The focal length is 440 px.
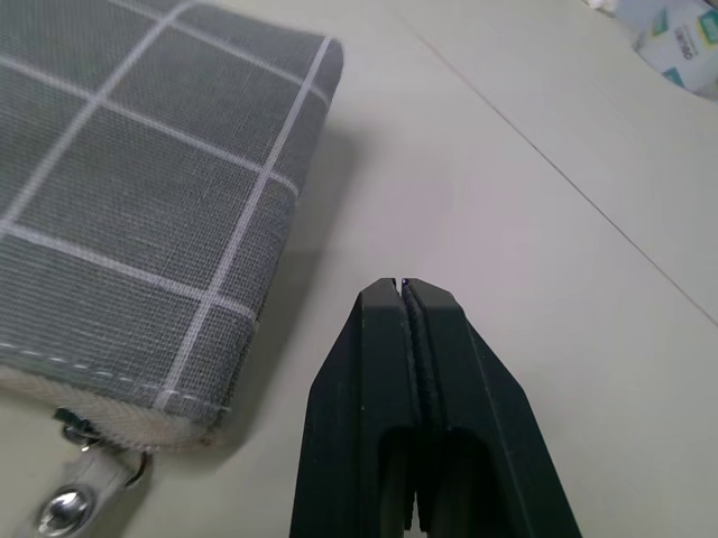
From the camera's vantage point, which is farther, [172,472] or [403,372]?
[172,472]

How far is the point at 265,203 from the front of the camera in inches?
4.43

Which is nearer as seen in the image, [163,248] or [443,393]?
[443,393]

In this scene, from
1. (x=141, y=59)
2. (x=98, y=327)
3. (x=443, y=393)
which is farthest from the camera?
(x=141, y=59)

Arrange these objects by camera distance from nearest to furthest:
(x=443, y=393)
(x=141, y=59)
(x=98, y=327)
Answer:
(x=443, y=393)
(x=98, y=327)
(x=141, y=59)

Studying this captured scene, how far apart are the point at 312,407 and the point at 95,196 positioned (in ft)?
0.232

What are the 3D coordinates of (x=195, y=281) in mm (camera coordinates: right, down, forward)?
(-34, 3, 95)

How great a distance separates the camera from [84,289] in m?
0.087

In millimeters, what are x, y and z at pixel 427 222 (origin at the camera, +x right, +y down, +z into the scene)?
(28, -17, 168)

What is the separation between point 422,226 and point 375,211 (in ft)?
0.062

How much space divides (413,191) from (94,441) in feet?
0.438

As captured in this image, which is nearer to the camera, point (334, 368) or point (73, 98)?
point (334, 368)

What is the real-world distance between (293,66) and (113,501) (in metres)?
0.126

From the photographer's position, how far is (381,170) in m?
0.178

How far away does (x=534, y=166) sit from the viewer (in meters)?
0.229

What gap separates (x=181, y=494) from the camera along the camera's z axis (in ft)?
0.309

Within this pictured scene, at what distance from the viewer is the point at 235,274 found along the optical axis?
99mm

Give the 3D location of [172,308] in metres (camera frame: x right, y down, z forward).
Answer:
(-0.037, 0.008, 0.091)

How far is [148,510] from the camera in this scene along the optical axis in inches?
3.61

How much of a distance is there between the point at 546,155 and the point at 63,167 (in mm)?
228

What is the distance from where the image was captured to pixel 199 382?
0.280 ft

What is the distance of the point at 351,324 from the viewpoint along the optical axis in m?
0.081

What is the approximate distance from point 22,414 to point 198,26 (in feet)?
0.373
